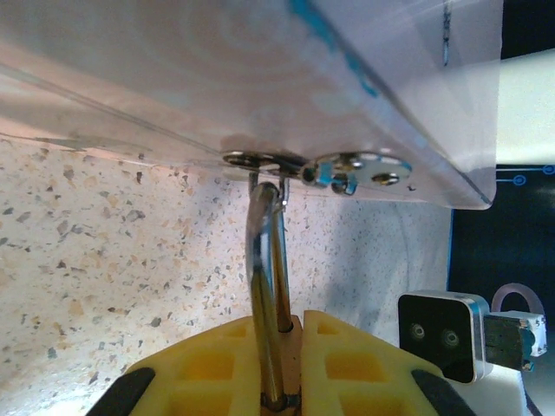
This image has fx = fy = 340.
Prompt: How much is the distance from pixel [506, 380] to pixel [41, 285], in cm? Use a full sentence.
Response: distance from pixel [506, 380] to pixel [41, 285] is roughly 20.4 centimetres

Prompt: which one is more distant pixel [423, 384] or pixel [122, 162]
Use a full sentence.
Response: As for pixel [423, 384] and pixel [122, 162], the farther away is pixel [122, 162].

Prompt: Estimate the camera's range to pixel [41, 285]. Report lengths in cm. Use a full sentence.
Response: Measured from the camera, pixel [41, 285] is 8.4 centimetres away.

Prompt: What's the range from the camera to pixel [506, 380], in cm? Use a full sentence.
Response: Pixel [506, 380] sits 16.7 centimetres from the camera.

